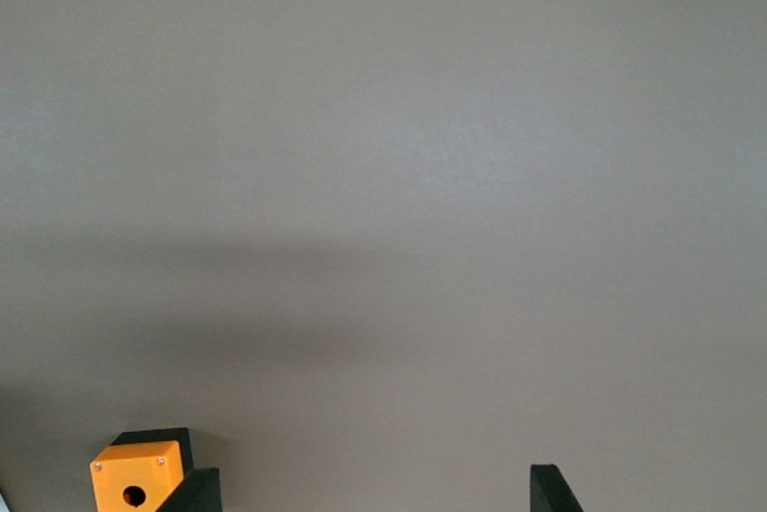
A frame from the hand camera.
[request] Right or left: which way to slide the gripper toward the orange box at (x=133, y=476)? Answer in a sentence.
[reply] The side of the gripper that the orange box at (x=133, y=476) is on is the left.
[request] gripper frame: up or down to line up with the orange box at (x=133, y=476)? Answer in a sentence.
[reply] To aim directly at the orange box at (x=133, y=476), the end effector must shift, in its own frame, down.
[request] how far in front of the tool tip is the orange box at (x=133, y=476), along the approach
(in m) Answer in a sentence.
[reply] Along the gripper's pointing direction, the orange box at (x=133, y=476) lies ahead of the fingertips by 0.321 meters.
